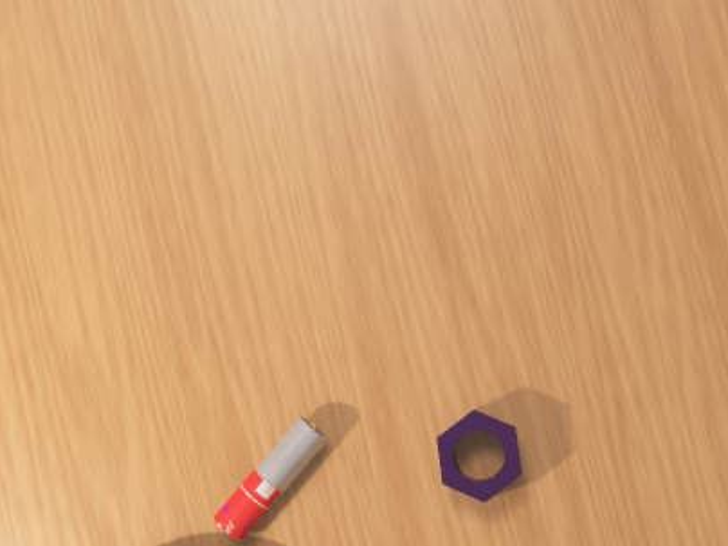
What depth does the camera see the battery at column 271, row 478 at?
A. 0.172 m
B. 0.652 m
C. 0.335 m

B.

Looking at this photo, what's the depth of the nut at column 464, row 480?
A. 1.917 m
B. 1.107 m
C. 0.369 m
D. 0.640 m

D.

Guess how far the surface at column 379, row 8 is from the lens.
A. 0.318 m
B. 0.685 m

B.

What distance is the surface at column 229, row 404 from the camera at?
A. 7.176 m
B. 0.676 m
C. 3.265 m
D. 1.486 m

B.

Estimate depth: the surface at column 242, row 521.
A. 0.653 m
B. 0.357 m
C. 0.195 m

A.

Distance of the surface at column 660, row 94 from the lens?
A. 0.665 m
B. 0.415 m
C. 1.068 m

A.

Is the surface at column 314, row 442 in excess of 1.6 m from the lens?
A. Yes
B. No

B.

